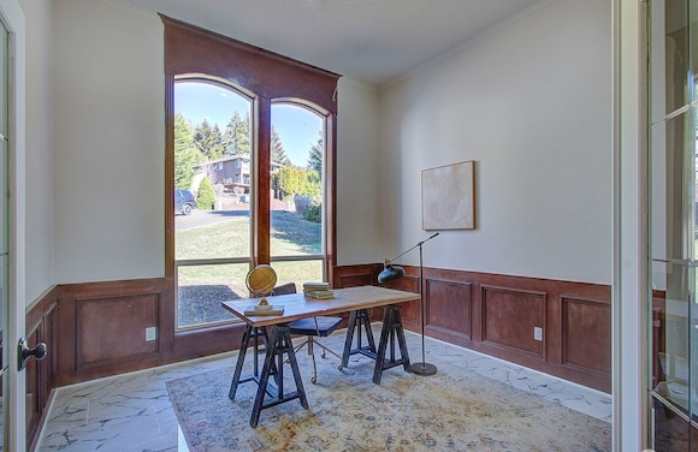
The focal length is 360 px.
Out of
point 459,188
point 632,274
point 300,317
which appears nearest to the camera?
point 632,274

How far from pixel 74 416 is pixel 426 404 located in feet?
7.82

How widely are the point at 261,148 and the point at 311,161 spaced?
69 centimetres

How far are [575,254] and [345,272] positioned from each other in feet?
8.38

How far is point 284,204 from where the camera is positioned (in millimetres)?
4222

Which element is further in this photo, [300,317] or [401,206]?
[401,206]

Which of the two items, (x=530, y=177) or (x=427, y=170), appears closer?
(x=530, y=177)

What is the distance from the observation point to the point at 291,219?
428 cm

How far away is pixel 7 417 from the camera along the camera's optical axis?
110 cm

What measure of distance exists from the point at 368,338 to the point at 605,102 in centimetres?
276

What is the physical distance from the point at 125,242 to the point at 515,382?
3.48 meters

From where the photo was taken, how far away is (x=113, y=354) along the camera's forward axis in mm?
3112

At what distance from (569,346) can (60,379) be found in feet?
13.2

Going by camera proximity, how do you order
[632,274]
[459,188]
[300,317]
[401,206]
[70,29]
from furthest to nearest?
1. [401,206]
2. [459,188]
3. [70,29]
4. [300,317]
5. [632,274]

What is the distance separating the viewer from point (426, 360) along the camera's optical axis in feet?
11.4

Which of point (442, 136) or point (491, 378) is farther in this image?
point (442, 136)

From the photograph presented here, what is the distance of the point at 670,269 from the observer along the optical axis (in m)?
1.24

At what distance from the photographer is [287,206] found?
424cm

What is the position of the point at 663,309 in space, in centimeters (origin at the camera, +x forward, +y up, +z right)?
(126, -30, 112)

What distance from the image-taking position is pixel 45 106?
2.62 m

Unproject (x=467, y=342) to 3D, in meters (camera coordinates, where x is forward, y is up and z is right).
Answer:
(3.71, -1.20, 1.23)

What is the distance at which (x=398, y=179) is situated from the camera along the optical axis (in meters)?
4.62

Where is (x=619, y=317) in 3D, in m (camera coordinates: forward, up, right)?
(1.40, -0.36, 1.06)
